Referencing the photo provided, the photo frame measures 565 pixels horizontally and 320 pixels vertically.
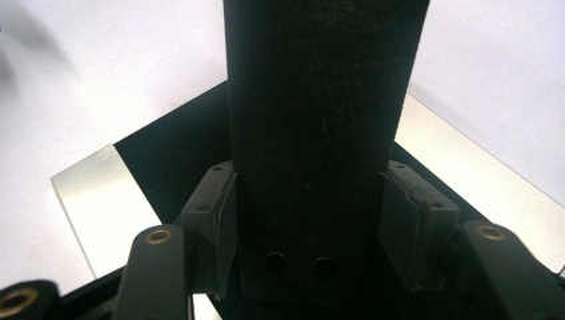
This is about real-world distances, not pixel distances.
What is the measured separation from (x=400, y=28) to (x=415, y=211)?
42 millimetres

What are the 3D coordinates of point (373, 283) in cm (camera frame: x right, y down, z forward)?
(2.9, 4.0, 9.2)

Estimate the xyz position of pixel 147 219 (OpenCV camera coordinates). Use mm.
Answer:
(-49, 22, 106)

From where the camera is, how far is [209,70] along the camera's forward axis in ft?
0.540

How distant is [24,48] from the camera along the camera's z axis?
0.173m

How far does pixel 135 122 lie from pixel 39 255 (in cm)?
7.0

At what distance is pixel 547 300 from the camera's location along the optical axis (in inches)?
1.80

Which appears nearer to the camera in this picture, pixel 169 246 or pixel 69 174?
pixel 169 246

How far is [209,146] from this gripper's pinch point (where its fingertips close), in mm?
45

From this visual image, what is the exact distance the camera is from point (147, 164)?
0.132 meters

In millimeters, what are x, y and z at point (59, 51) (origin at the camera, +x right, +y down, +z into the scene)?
(-133, -65, 172)

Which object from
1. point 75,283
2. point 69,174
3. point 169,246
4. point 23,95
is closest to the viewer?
point 169,246

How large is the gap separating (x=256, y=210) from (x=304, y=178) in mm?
17

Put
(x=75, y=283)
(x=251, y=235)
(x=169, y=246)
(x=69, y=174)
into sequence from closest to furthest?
(x=169, y=246)
(x=251, y=235)
(x=75, y=283)
(x=69, y=174)

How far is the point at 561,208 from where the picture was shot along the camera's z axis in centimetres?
10.8

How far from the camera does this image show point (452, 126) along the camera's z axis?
14.1cm

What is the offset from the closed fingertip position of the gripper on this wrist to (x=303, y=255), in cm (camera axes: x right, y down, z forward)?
(-0.3, 2.1, -2.8)

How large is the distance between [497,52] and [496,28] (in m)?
0.023

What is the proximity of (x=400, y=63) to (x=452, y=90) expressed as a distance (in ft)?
0.367

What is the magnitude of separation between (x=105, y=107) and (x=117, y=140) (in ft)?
0.079

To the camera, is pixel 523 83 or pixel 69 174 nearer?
pixel 69 174

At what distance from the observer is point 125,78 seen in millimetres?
162

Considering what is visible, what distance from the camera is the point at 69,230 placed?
12.1 centimetres

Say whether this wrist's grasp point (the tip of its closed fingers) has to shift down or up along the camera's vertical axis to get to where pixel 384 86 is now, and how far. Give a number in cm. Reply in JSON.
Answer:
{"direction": "up", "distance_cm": 2.4}

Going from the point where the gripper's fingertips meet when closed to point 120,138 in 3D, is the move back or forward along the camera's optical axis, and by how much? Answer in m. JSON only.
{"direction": "forward", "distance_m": 0.030}

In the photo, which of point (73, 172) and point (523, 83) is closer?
point (73, 172)

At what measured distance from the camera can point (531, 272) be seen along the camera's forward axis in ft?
0.168
